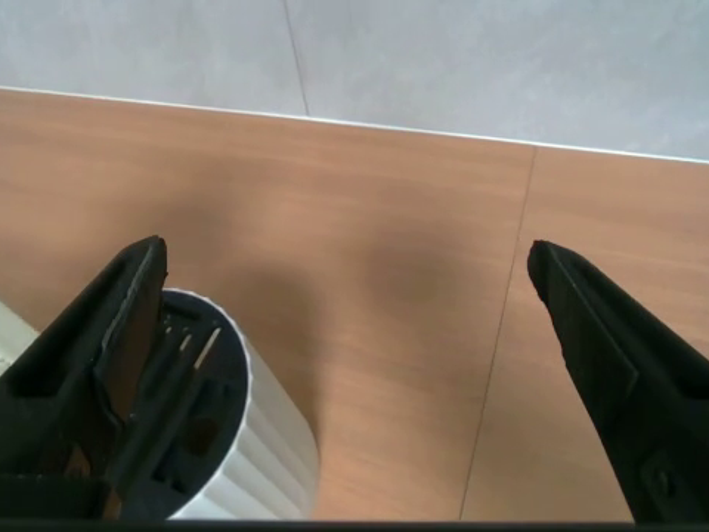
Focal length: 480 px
Question: how much behind the holder at (x=244, y=436) is the surface at (x=234, y=68)
No need to be exact.
Answer: 42 centimeters

Question: what is distance of the surface at (x=278, y=148) to the camera
No need to be exact.
Answer: 68 centimeters

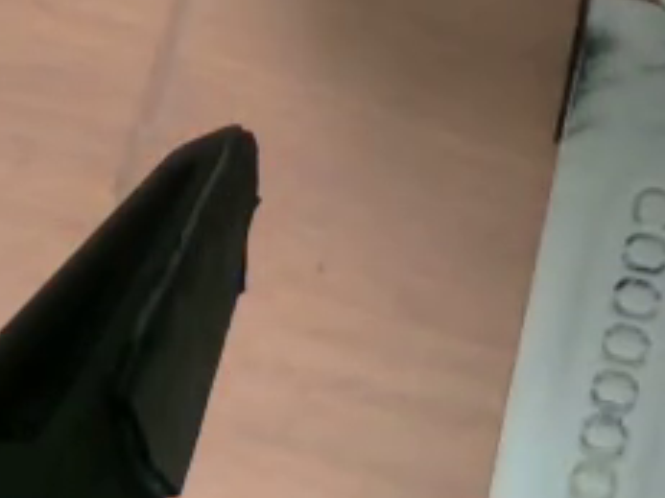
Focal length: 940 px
Question: how much behind the surface at (x=18, y=418) is the blade at (x=654, y=329)
No need to be exact.
Answer: 7 centimeters

Question: what is distance of the surface at (x=107, y=303) to the camera
No need to be exact.
Answer: 10 centimeters

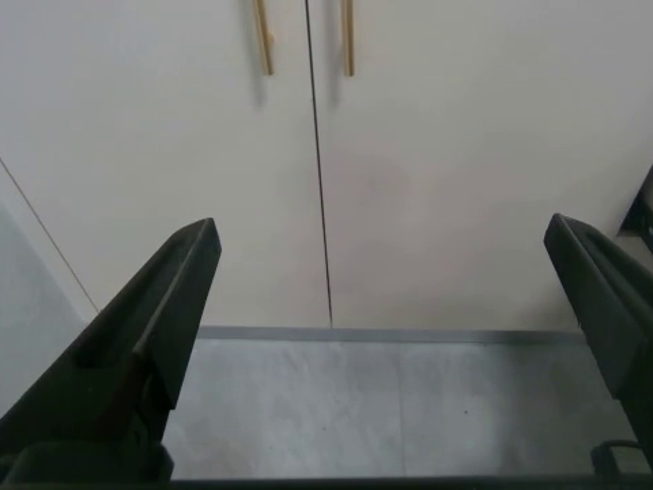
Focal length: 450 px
Question: how much behind the double cabinet doors at (x=464, y=177) is the grey floor at (x=381, y=395)
No need to be exact.
Answer: 26 centimeters

Question: what is distance of the surface at (x=490, y=466) to the camera
No need to be exact.
Answer: 70 centimeters

